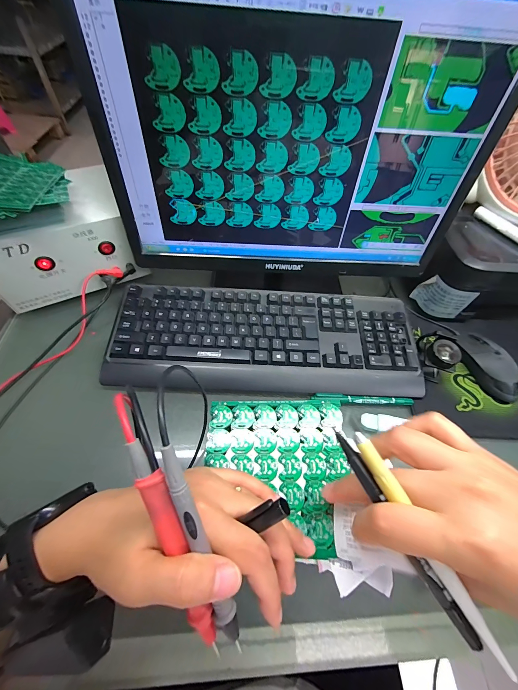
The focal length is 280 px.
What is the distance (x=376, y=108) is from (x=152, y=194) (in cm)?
26.5

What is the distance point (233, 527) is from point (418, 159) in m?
0.41

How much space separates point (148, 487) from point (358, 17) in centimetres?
39.5

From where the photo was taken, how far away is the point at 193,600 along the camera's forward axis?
130mm

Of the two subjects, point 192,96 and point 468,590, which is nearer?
point 468,590

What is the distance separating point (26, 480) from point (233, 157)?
458mm

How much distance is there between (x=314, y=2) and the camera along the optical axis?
23.1 cm

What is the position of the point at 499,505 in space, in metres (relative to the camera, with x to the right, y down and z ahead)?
(0.118, 0.079, 0.135)

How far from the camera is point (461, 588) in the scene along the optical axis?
0.15m

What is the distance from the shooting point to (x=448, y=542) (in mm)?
130

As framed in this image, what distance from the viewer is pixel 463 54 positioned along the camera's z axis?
0.843ft

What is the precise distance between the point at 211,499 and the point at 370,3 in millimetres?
411

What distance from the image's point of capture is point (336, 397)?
0.37 m

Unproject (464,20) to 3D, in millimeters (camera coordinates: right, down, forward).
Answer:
(180, -284, 240)

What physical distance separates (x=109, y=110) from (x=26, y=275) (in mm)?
239

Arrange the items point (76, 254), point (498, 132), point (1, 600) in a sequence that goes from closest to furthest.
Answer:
1. point (1, 600)
2. point (498, 132)
3. point (76, 254)

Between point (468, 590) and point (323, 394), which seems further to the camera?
point (323, 394)

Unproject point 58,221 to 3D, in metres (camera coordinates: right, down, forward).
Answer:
(-0.257, -0.159, 0.353)

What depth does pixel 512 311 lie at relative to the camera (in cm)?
48.7

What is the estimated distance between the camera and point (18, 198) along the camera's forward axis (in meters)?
0.30

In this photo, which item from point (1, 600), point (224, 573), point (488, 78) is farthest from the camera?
point (488, 78)

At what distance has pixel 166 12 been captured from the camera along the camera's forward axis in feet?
0.77

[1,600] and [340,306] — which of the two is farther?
[340,306]
